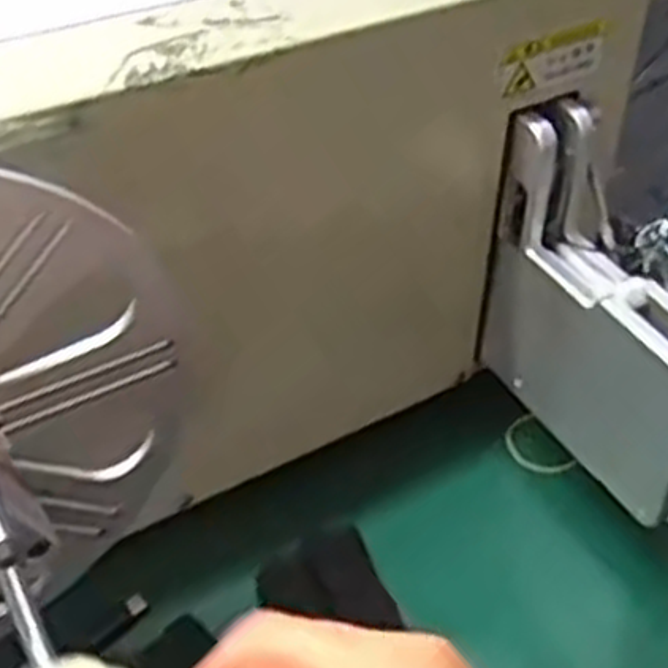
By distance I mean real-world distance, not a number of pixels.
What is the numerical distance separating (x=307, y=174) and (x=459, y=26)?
129 mm

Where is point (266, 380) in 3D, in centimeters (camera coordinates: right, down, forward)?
(-3.7, 2.5, 64.8)

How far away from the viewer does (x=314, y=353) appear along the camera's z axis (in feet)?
2.089

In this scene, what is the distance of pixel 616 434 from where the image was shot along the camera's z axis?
481 mm

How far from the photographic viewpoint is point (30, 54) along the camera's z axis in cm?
35.0

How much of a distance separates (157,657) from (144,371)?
13.4 cm

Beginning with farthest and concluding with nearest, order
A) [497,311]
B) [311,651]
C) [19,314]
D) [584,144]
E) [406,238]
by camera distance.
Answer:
1. [406,238]
2. [497,311]
3. [584,144]
4. [19,314]
5. [311,651]

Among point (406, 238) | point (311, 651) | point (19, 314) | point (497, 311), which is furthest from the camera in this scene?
point (406, 238)

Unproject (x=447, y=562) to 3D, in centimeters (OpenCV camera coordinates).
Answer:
(5.8, 11.4, 58.0)

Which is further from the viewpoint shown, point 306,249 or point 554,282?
point 306,249

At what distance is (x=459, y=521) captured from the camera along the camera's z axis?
574 millimetres

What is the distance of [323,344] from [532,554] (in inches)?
6.50

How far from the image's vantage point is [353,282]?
0.617 meters

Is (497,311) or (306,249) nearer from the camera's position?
(497,311)

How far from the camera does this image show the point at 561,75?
45.5 cm

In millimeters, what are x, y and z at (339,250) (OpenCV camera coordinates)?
(3, -46, 615)

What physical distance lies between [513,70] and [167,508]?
0.232m

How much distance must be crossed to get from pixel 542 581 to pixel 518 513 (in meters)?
0.033

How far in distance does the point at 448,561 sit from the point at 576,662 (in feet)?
0.258

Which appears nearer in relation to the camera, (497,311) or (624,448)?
(624,448)

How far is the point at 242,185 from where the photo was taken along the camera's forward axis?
621 millimetres

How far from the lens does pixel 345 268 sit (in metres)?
0.616

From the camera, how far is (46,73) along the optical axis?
1.145 feet
